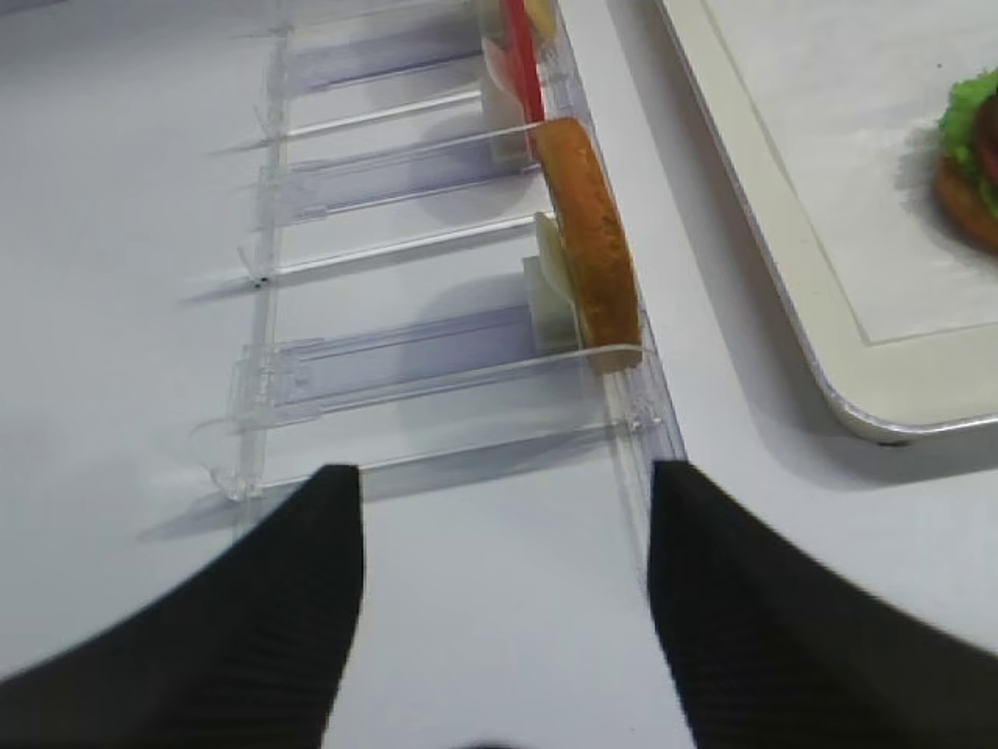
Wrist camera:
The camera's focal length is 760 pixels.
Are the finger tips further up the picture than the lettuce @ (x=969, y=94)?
no
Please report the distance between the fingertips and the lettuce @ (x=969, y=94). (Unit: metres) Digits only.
0.339
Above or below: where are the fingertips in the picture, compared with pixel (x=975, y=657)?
above
